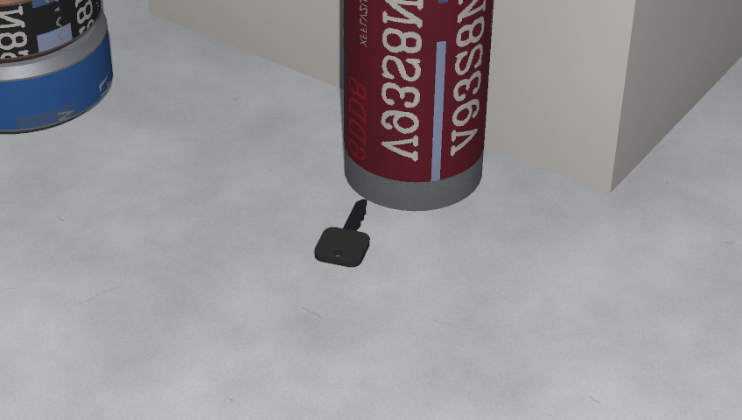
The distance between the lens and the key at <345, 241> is 60.5 centimeters.
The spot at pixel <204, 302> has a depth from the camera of 57.9 centimeters.
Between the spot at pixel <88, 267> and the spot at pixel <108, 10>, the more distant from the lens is the spot at pixel <108, 10>.
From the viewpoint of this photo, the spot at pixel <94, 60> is 67.0 centimeters away.
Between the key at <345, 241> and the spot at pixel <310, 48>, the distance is 13.0 centimeters.
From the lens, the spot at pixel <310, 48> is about 70.0 centimeters away.
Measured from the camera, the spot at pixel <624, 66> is 60.0 centimeters away.
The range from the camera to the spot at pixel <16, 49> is 64.2 centimeters.
